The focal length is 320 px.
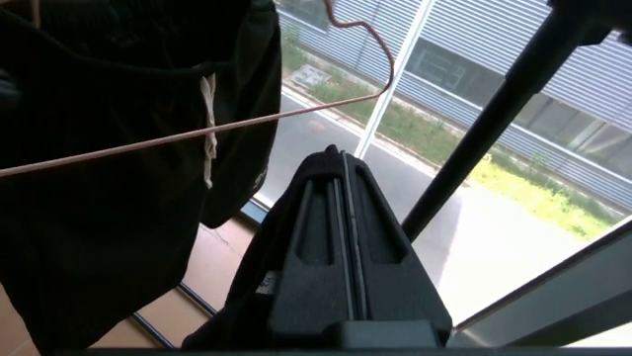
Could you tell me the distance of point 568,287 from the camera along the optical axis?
78.4 cm

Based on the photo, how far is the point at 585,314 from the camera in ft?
2.348

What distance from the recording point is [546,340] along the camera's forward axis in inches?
32.14

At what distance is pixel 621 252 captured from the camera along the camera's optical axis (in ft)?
2.225

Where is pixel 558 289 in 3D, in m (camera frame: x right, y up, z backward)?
(0.633, -0.285, -0.815)

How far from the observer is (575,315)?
2.406 ft

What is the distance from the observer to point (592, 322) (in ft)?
2.346

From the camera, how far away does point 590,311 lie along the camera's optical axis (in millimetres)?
706

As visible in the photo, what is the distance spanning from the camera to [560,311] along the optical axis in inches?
30.60

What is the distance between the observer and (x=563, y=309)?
2.529 feet
